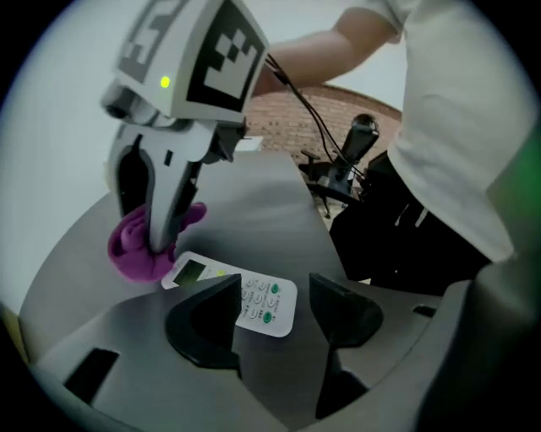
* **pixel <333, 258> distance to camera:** 15.2 cm
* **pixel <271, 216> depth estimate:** 21.7 cm
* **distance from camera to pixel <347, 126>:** 140.0 cm
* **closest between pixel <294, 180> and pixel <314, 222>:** pixel <314, 222>
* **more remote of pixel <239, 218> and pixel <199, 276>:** pixel <239, 218>
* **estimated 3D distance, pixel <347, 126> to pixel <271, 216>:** 197.9 cm
